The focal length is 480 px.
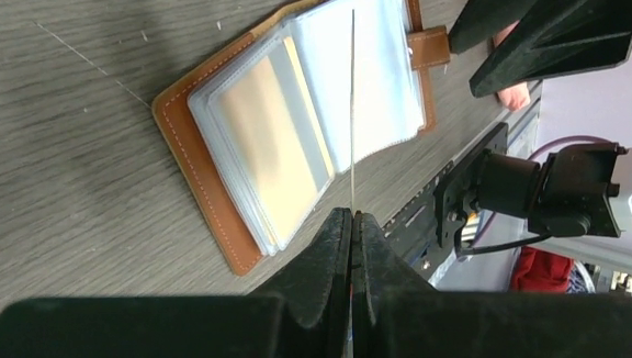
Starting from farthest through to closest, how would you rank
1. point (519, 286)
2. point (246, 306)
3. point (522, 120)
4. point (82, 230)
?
point (519, 286), point (522, 120), point (82, 230), point (246, 306)

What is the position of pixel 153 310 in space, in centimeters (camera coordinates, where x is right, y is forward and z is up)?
(-1.1, 3.4, -0.9)

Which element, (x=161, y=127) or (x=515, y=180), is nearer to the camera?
(x=161, y=127)

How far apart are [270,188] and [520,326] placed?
19.4cm

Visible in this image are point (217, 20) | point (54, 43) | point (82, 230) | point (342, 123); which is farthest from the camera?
point (342, 123)

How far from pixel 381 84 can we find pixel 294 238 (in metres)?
0.10

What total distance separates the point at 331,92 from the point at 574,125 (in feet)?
2.06

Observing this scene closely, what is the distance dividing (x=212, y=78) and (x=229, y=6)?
33 millimetres

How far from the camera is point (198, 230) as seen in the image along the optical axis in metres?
0.21

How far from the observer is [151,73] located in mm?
176

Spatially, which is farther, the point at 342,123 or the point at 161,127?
the point at 342,123

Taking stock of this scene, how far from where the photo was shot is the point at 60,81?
0.15 m

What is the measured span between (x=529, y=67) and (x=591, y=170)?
0.784 ft

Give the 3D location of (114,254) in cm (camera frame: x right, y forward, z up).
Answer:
(-7.4, 18.3, -2.8)

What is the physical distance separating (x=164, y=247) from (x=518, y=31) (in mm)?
189

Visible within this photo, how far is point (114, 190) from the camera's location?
17.6 cm

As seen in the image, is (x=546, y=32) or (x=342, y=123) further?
(x=342, y=123)

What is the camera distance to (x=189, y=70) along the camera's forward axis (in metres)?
0.19

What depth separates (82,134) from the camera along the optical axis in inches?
6.38

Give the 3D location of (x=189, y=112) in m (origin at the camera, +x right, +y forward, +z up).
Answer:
(-0.048, 0.186, 0.026)

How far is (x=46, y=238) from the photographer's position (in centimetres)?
16.1

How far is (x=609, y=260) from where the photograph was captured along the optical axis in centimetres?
74.1

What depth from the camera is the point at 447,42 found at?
0.844ft
